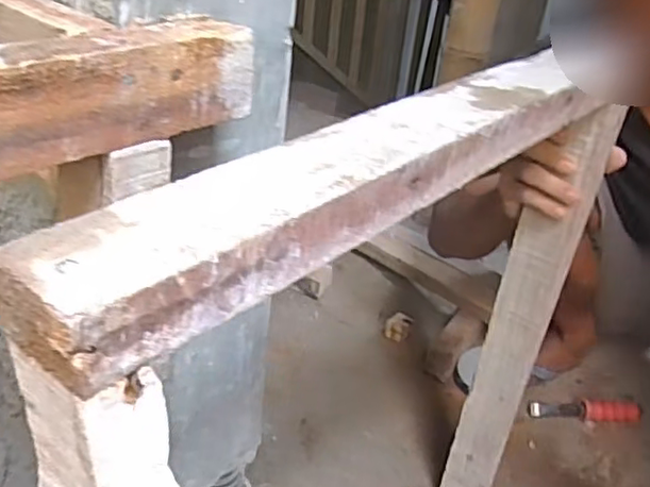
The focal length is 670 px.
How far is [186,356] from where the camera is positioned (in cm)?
57.4

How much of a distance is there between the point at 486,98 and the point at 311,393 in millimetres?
692

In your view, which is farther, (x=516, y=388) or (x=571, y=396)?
(x=571, y=396)

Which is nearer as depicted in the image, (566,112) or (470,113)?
(470,113)

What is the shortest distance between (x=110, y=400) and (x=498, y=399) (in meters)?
0.612

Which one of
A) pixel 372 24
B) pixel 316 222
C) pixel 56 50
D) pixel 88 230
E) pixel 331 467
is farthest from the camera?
pixel 372 24

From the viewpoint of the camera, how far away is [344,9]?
2.466 metres

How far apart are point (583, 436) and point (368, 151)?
851 mm

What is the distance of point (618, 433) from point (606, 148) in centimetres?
58.7

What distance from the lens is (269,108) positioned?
0.520 m

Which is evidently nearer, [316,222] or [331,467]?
[316,222]

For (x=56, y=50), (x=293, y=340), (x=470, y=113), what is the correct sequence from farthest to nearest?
(x=293, y=340)
(x=470, y=113)
(x=56, y=50)

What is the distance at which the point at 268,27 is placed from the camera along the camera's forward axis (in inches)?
19.12

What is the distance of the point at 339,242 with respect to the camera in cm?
29.9

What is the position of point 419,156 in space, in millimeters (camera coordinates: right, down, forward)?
(46, -42, 326)

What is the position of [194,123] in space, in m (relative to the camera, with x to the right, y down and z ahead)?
(-0.080, -0.073, 0.408)

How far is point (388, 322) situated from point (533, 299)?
1.568 feet

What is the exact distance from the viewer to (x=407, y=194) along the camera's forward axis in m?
0.333

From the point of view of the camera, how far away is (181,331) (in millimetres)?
237

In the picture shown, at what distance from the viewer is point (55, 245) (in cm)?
22.7

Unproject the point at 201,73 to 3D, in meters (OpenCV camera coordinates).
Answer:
(-0.073, -0.101, 0.397)

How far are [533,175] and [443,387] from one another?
54.0 cm

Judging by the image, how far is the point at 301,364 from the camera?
106.1 centimetres
